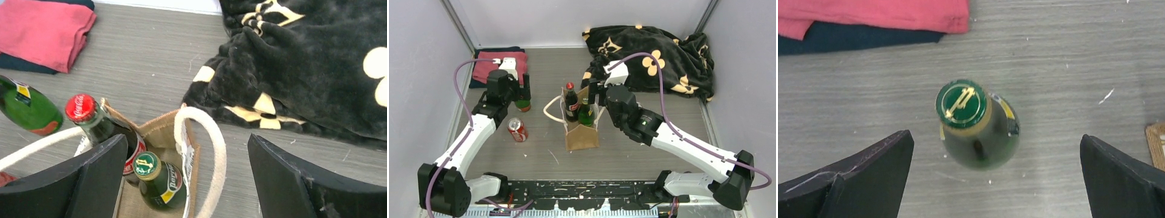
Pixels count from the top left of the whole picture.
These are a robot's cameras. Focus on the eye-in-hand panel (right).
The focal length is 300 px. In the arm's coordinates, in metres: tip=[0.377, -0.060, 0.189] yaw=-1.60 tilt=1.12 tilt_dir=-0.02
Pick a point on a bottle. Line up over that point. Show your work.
Bottle: pixel (977, 126)
Where the gripper would land: (998, 150)
Gap right in the picture ~ -0.009 m
Gap up in the picture ~ 0.006 m
Picture right, in the arm's axes = (cos(yaw), sin(yaw)) = (cos(-1.60), sin(-1.60)) = (-0.029, -1.000)
Picture up, in the arm's axes = (-sin(yaw), cos(yaw)) = (1.000, -0.029)
Move = gap right * picture right + gap up * picture up = -0.009 * (-0.029, -1.000) + 0.006 * (1.000, -0.029) = (0.006, 0.009) m
Goal = tip + move = (0.377, -0.060) + (0.006, 0.009) = (0.383, -0.051) m
Distance to move = sqrt(0.006**2 + 0.009**2) = 0.011 m
Lined up already (within 0.02 m)? 0.011 < 0.02, so yes
